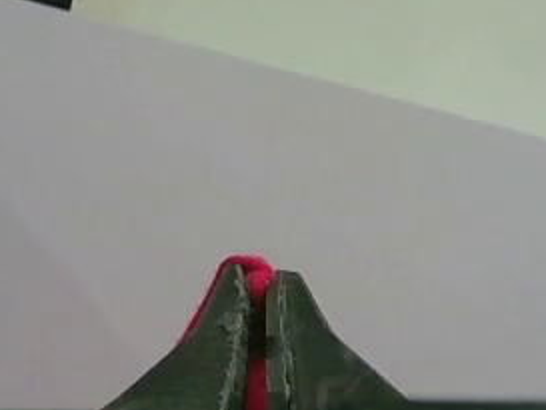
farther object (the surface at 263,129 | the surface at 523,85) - The surface at 523,85.
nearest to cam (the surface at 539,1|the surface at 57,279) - The surface at 57,279.
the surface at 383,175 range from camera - 76.7cm.
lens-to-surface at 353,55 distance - 107.2cm.
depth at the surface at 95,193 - 72.9cm.
